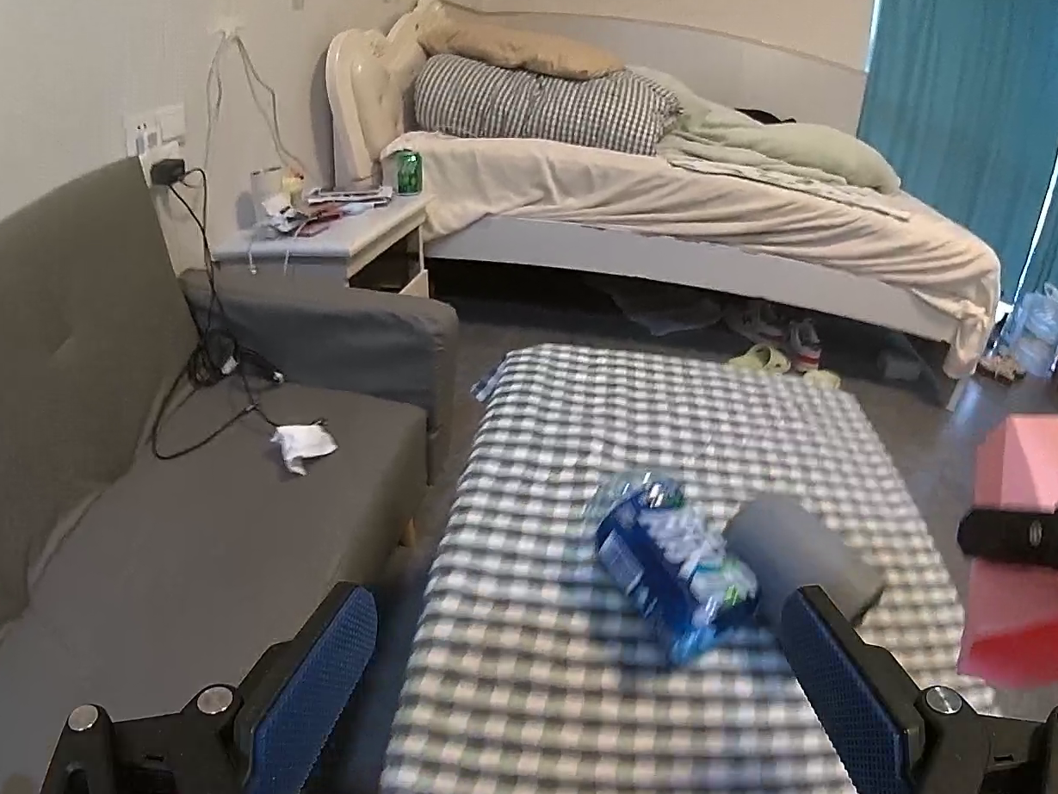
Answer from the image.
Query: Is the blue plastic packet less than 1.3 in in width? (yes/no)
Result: no
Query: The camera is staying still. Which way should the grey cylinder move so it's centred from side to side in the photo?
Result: left
